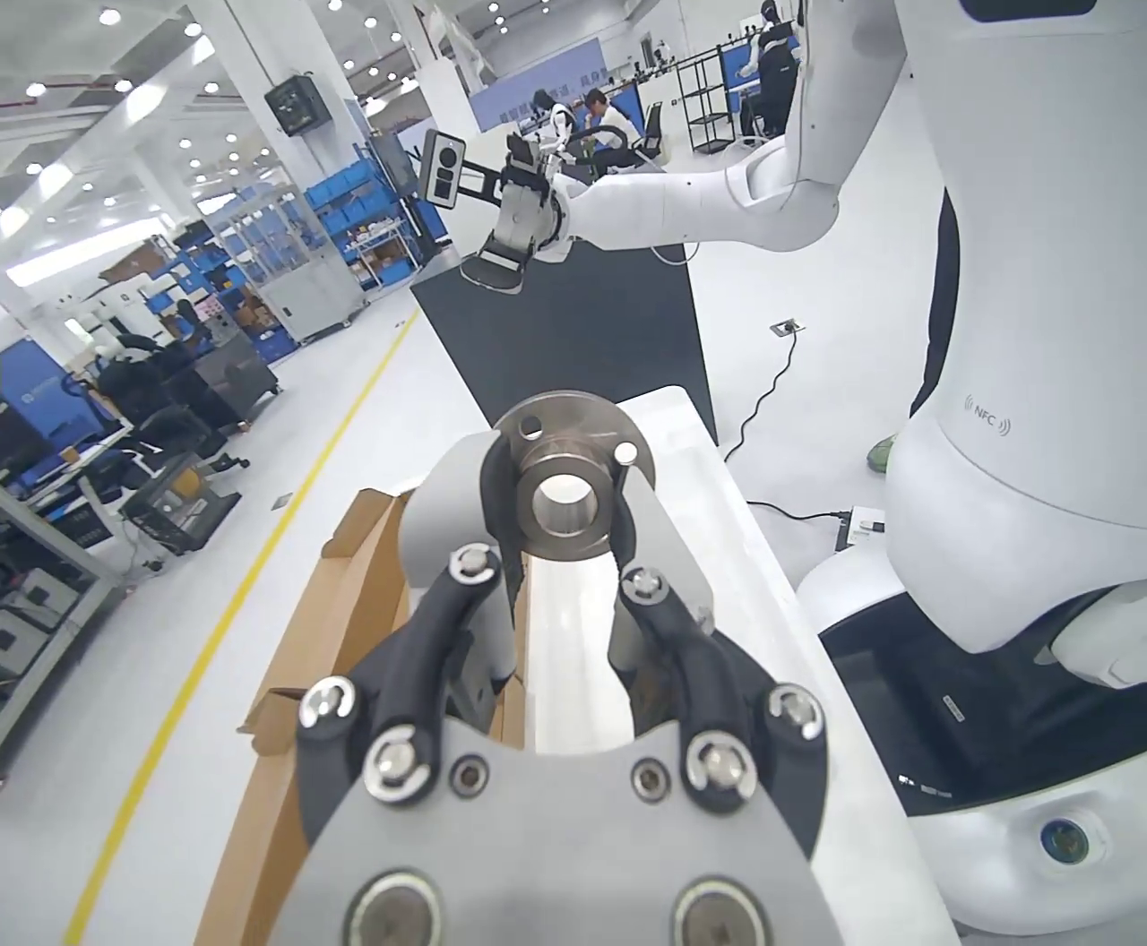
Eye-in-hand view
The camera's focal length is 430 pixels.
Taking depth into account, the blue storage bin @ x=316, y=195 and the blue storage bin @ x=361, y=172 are 58.2 cm apart.
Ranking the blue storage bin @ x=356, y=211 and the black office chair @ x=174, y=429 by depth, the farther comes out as the blue storage bin.
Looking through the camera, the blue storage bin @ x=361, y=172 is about 480.9 cm away.
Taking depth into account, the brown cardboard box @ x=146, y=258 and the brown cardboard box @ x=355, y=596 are 703.0 cm apart.
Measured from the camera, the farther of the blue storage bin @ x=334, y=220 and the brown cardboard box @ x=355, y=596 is the blue storage bin.
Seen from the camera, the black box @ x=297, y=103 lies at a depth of 431.3 cm.
